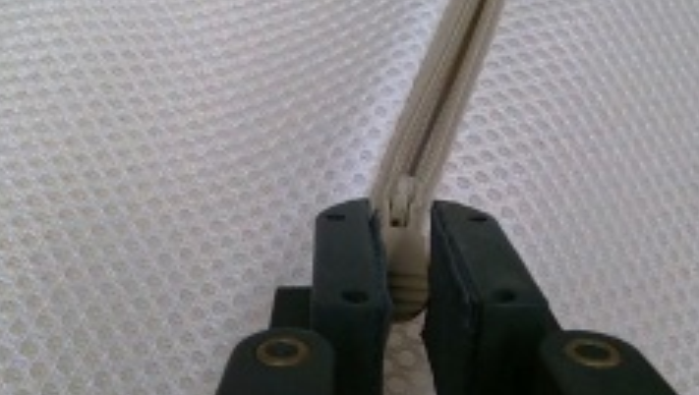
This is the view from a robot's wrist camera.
The distance from the camera to pixel (588,378) comes out to 66 millimetres.
Pixel (28,113) lies at roughly 132 millimetres from the camera.
Pixel (181,252) sits 129 millimetres from the camera.
Between pixel (665,33) and pixel (72,160), the one that comes first in depth is pixel (72,160).
The distance separating pixel (28,113) and pixel (665,33) is roughly 156 millimetres.
The z-distance from the camera to pixel (204,302) is 125 millimetres.
The estimated depth of pixel (134,263) from the camera is 127 millimetres.
